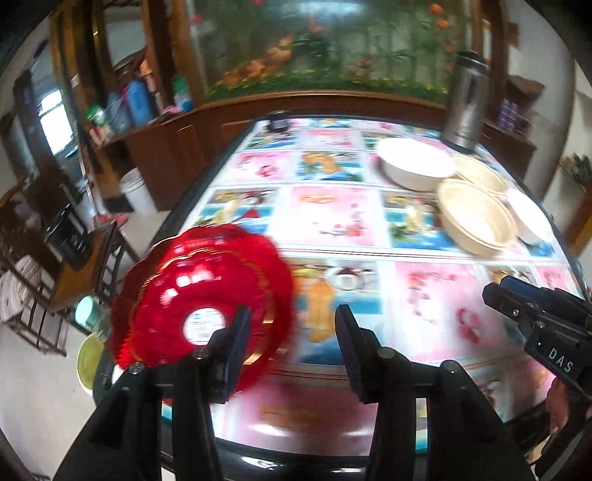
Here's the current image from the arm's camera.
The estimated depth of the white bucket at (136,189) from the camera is 145.9 centimetres.
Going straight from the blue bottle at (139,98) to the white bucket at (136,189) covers 73.9 centimetres.
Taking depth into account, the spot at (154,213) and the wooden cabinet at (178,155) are 62.1 centimetres apart.
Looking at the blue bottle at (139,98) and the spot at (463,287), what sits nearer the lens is the spot at (463,287).
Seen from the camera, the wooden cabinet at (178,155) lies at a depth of 127.2 centimetres.
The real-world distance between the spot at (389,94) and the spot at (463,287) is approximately 128.5 centimetres.
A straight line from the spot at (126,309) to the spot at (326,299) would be 22.1 centimetres long.
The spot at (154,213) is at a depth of 162.9 centimetres.
